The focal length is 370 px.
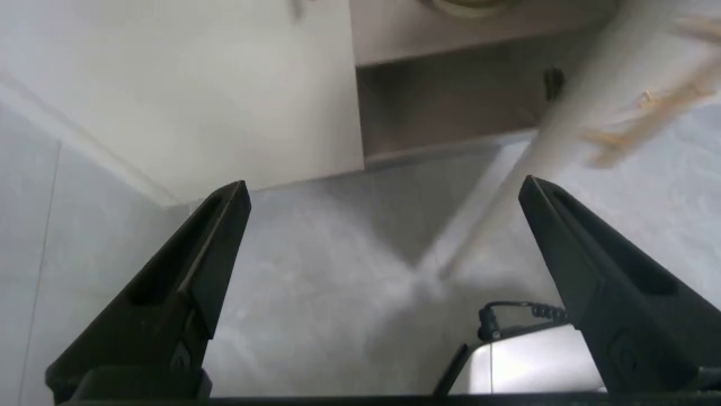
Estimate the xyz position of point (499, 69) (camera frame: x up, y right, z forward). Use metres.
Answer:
(0.281, 0.289, 0.767)

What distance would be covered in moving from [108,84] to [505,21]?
49.4 centimetres

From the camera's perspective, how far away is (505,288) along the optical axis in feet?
2.442

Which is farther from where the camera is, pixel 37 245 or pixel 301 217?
pixel 301 217

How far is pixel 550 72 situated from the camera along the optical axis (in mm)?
650

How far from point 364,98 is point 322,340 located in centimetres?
48.7

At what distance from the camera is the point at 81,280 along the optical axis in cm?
50.4

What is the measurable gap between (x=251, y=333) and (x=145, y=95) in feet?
1.594

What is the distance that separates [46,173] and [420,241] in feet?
2.039

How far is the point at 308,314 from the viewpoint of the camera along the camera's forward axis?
0.749 meters

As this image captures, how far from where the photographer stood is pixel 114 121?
47.5 cm

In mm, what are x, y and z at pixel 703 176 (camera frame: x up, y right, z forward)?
(64, 743, 803)

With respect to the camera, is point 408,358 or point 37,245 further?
point 408,358

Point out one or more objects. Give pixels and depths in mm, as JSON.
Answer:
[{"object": "floor", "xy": [337, 281], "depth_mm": 769}, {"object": "shelf", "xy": [462, 96], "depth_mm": 753}]

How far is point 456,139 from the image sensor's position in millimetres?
722

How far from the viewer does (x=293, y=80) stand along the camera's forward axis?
46.7cm

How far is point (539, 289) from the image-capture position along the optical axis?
2.430 ft

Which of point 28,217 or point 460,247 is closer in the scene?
point 28,217
